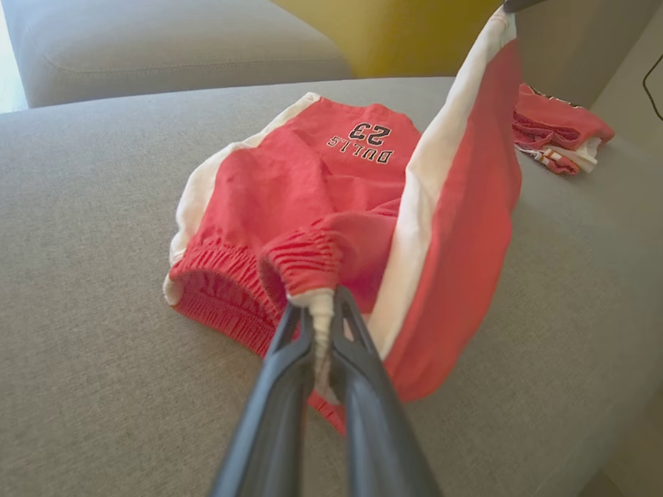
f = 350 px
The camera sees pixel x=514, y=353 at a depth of 9.1 in.
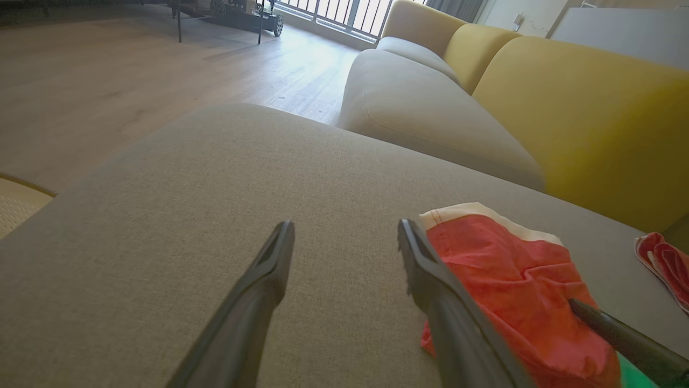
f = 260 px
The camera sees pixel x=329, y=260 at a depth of 8.9 in.
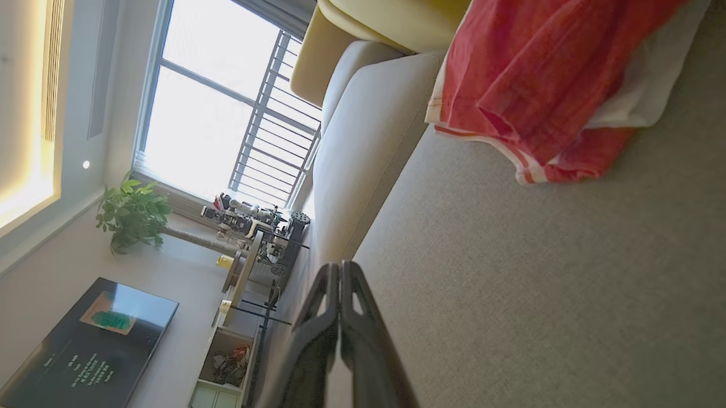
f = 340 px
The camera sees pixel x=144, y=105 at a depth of 137.7 in.
